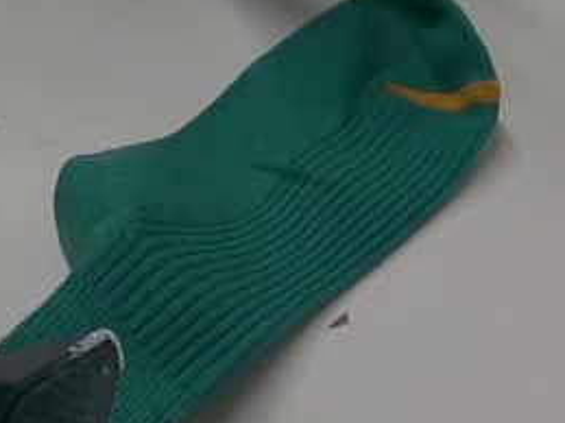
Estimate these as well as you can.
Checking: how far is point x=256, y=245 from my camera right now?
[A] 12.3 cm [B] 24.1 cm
B
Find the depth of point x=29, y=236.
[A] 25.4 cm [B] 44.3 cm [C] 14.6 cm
A
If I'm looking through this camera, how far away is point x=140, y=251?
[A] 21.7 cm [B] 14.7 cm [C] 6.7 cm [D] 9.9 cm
A
